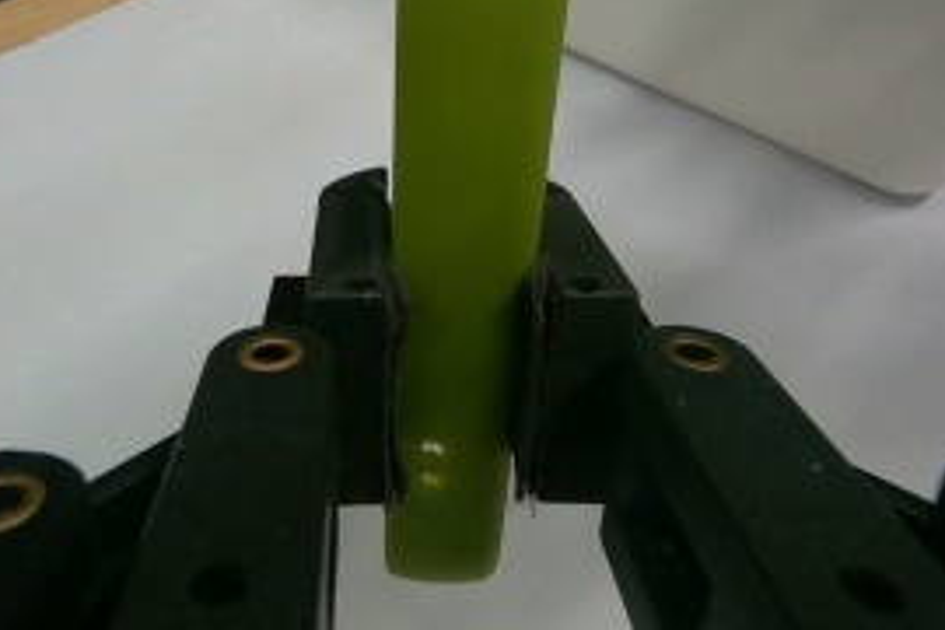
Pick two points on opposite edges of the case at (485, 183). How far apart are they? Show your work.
Real span ~ 1.6 cm
Opposite edges: (393, 172), (542, 190)
Apparent span = sqrt((542 - 393)**2 + (190 - 172)**2) = 150 px
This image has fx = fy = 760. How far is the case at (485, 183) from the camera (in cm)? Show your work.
Distance from the camera = focal length * real span / apparent span = 760 * 1.6 / 150 = 8.1 cm
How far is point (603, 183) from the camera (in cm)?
29.4
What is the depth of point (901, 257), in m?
0.26
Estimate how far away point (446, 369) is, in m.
0.09
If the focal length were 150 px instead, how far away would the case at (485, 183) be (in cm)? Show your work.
Distance from the camera = focal length * real span / apparent span = 150 * 1.6 / 150 = 1.6 cm
